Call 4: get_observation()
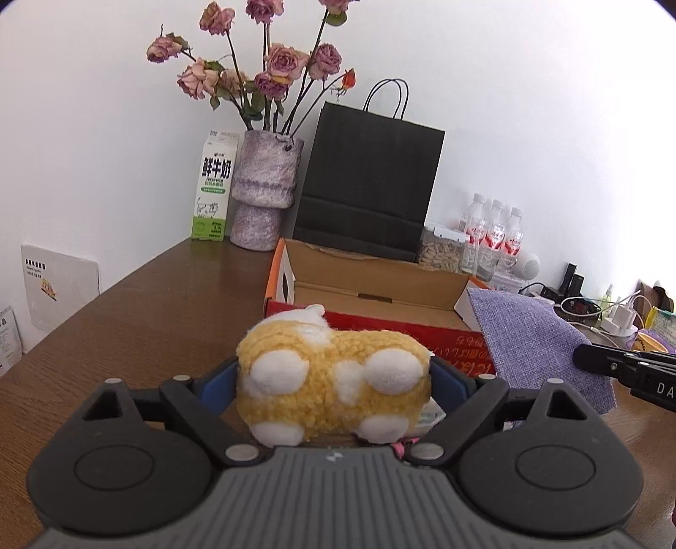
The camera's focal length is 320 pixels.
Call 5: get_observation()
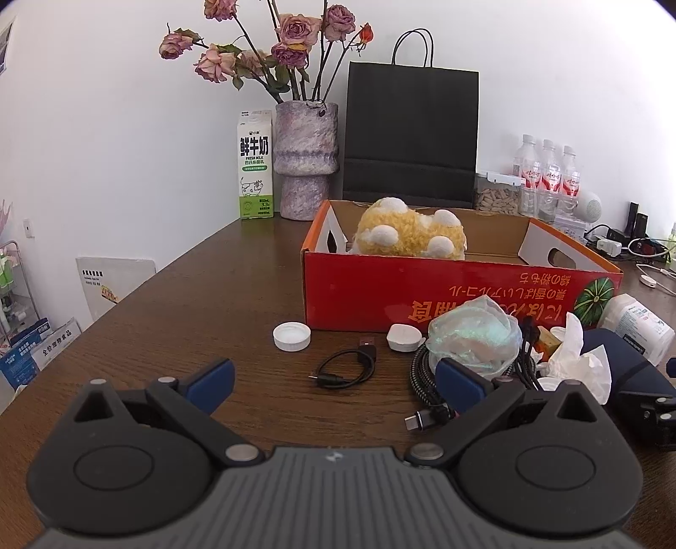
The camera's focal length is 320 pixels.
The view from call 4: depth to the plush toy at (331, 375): 4.8 in
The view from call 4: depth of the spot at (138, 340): 10.4 in
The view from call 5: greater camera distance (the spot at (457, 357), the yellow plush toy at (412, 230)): the yellow plush toy at (412, 230)
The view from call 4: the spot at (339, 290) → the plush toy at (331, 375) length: 14.8 in
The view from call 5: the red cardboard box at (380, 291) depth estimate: 9.6 in
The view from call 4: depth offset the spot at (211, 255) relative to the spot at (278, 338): 16.6 in
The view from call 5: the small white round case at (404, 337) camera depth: 9.5 in
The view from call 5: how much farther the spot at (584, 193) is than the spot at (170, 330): 12.0 in
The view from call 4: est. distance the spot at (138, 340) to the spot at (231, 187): 16.9 in
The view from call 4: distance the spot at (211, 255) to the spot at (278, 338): 18.6 in
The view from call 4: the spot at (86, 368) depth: 8.0 in
